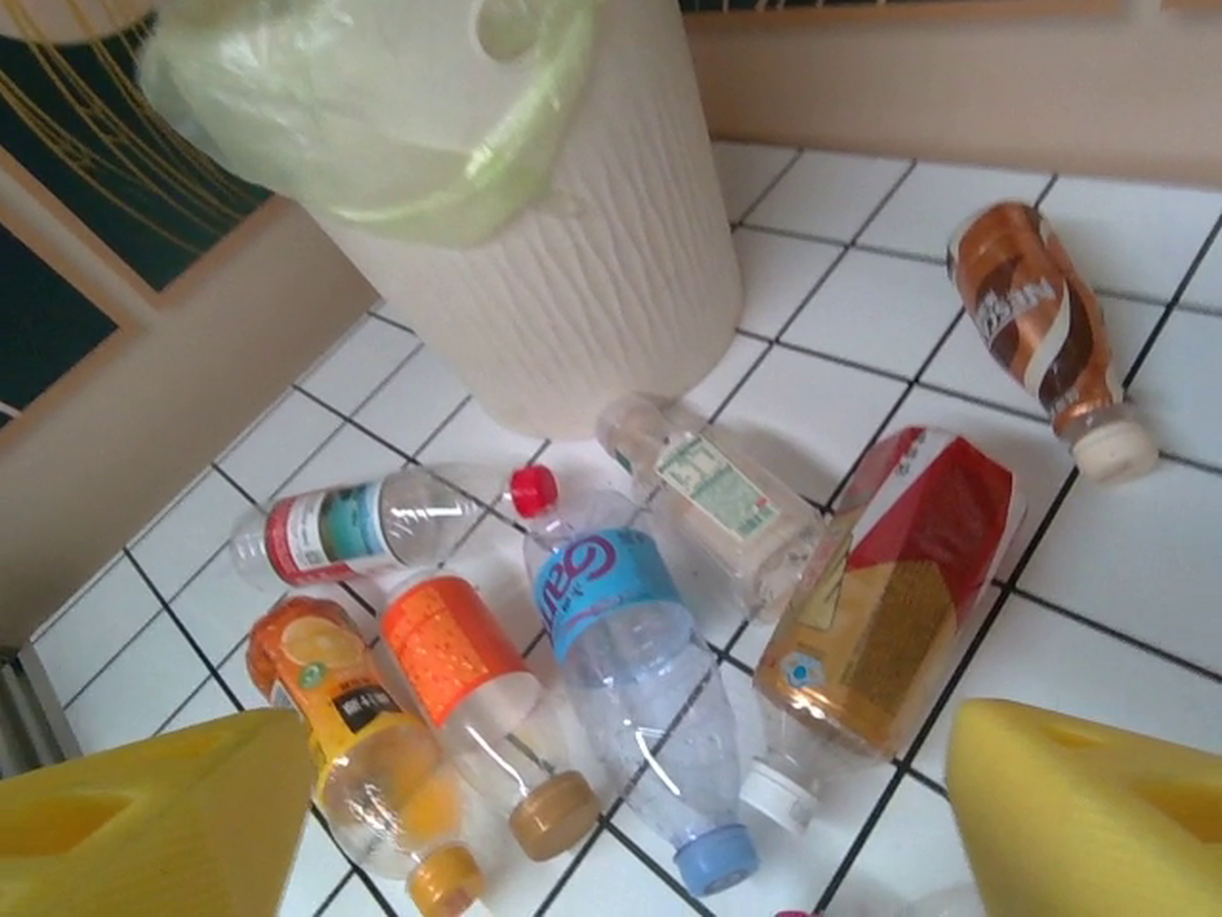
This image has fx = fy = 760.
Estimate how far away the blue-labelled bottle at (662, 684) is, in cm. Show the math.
Real span ~ 6.6 cm
Edges: (583, 722), (714, 660)
Span in pixels = sqrt((714 - 583)**2 + (722 - 660)**2) = 145 px
Depth = focal length * real span / span in pixels = 760 * 6.6 / 145 = 34.6 cm
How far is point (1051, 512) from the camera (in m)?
0.371
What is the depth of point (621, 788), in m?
0.326
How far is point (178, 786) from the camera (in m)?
0.070
